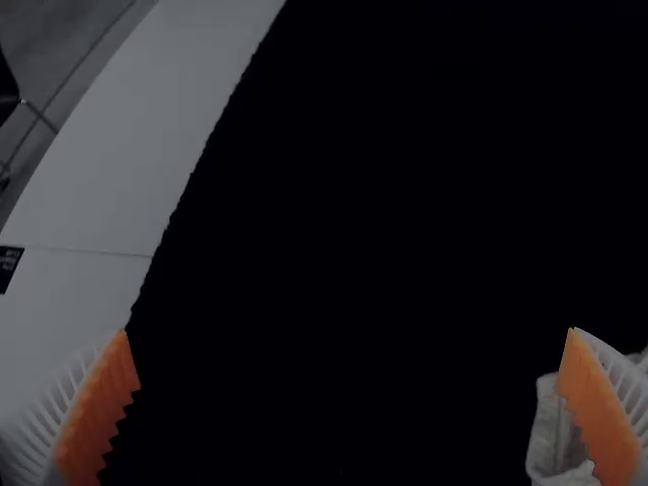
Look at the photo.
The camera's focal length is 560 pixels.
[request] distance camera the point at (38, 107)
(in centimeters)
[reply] about 188.8 centimeters
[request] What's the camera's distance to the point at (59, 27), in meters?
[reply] about 2.401 meters
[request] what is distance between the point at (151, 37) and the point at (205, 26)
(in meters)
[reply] about 0.073 meters
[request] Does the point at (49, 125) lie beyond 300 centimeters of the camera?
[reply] no
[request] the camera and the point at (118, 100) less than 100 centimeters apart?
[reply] yes
